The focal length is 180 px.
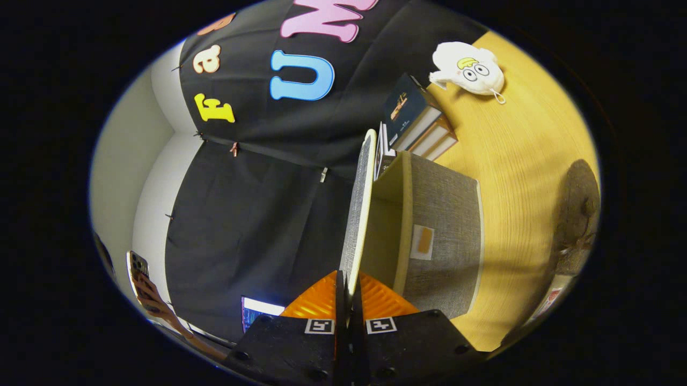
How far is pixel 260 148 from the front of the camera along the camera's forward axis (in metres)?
1.144

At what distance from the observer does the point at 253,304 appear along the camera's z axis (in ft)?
2.245

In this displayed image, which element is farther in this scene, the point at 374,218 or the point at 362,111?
the point at 362,111

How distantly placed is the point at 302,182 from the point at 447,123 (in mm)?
1030

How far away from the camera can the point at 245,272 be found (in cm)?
91.2

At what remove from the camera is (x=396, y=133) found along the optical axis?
0.369 m

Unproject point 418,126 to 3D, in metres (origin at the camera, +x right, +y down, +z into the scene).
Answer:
(0.143, -0.169, 0.306)

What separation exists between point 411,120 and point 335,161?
2.878 ft

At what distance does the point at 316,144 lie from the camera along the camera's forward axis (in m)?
1.027

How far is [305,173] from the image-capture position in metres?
1.214

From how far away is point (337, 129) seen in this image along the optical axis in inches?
34.49

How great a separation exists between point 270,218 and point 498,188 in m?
1.154

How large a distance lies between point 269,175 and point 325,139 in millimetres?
516

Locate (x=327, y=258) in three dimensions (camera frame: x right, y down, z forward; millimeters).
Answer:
(-128, 424, 1047)

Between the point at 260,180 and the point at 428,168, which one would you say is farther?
the point at 260,180

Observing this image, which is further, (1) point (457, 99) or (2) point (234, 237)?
(2) point (234, 237)

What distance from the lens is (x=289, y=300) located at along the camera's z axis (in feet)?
2.938
